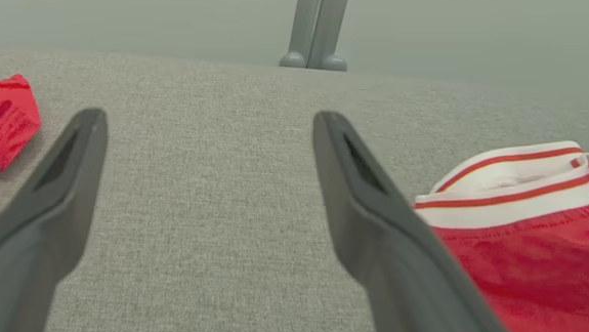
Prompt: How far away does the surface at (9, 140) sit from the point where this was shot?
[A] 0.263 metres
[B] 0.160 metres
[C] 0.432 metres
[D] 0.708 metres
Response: A

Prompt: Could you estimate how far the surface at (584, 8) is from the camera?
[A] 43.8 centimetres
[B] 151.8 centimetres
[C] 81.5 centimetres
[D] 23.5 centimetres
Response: C

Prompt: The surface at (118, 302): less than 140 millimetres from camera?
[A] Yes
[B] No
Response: B

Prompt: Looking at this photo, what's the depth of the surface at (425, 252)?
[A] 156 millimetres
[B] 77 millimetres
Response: B

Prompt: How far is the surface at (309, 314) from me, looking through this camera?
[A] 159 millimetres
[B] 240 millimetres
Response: B

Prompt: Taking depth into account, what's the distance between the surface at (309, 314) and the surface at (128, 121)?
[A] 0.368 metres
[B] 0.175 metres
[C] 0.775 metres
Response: B

